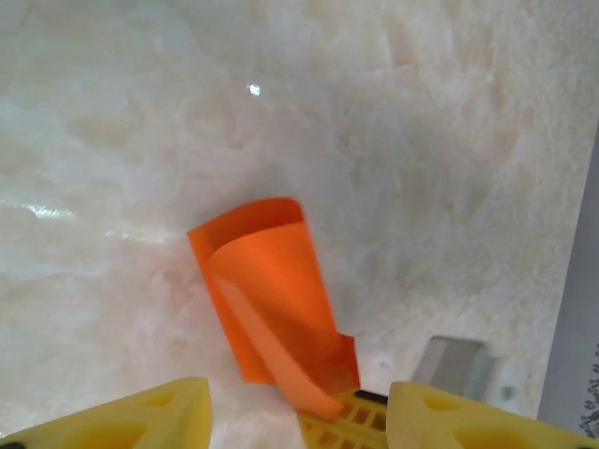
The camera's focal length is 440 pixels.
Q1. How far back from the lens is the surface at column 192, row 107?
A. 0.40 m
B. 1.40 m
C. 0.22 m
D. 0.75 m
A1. C

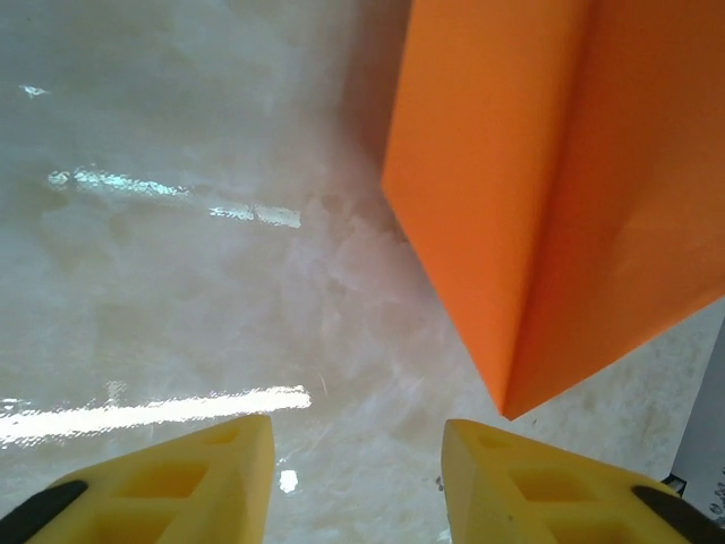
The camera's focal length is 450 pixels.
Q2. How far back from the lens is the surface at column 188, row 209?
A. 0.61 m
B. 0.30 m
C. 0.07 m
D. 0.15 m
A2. D

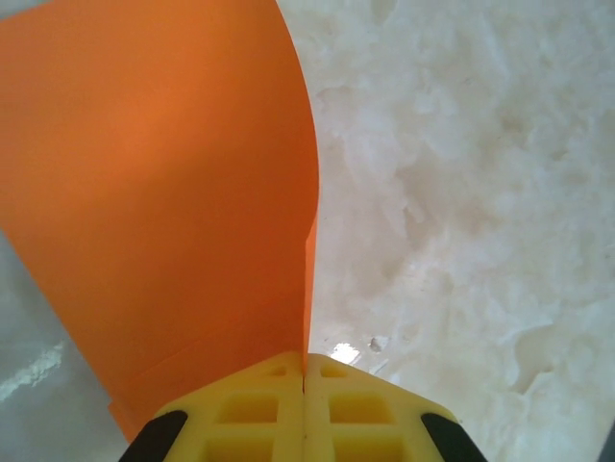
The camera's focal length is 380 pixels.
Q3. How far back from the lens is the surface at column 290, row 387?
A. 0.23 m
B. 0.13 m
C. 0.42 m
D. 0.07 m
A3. D

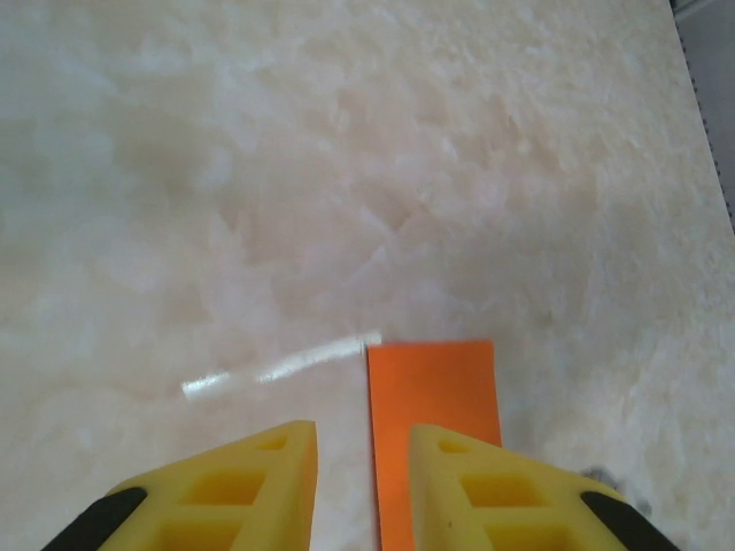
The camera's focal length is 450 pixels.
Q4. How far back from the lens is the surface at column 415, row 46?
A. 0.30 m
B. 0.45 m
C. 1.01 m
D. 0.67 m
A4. A

